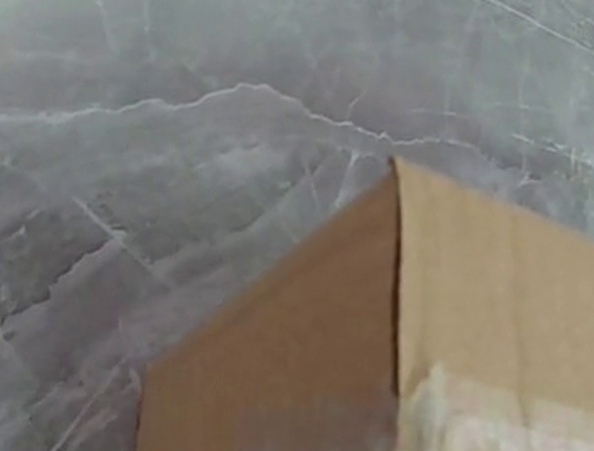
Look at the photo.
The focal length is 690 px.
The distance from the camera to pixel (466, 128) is 34.5 cm.
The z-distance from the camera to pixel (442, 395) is 9.2 cm.
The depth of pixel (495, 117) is 35.8 cm.
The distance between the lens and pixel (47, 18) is 26.1 cm.
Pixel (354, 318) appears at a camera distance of 10.4 cm.
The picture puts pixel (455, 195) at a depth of 10.8 cm.
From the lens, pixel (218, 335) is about 16.4 cm away.
